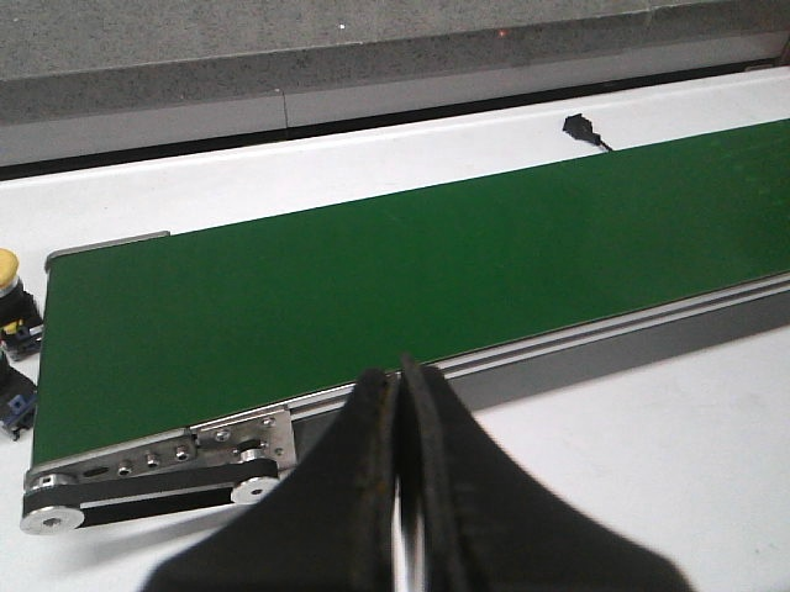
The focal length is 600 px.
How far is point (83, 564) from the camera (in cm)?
33.9
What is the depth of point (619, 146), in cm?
60.9
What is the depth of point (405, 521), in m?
0.12
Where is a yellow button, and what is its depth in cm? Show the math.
Location: (9, 264)
Endpoints: (9, 250), (9, 284)
Apparent span = 284 − 250 = 34 px
Real span ≈ 2.3 cm
Depth = focal length × real span ÷ apparent span = 600 × 2.3 ÷ 34 = 40.6 cm
